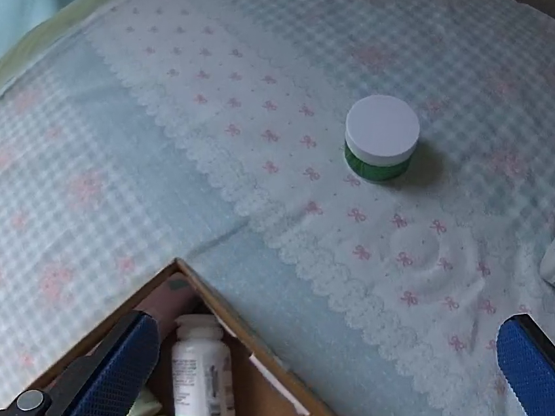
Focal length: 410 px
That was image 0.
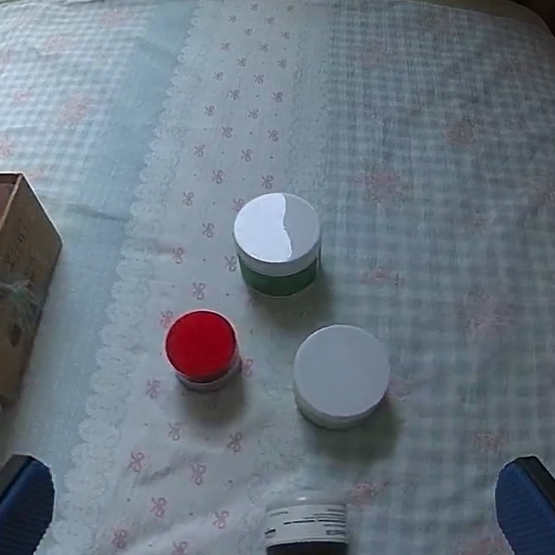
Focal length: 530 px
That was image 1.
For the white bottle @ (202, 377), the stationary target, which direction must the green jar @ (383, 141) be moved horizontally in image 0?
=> left
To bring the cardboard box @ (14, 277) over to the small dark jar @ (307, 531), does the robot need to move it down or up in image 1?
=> down
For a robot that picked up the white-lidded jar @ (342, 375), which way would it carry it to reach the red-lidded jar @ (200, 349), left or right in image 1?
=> left
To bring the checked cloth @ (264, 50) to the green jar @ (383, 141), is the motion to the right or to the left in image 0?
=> right
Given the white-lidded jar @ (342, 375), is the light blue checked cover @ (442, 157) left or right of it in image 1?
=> right
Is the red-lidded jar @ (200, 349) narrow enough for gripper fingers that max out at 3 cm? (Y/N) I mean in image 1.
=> N
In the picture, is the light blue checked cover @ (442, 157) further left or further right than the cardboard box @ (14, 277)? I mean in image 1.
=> right
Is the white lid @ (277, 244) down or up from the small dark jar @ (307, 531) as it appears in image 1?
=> up
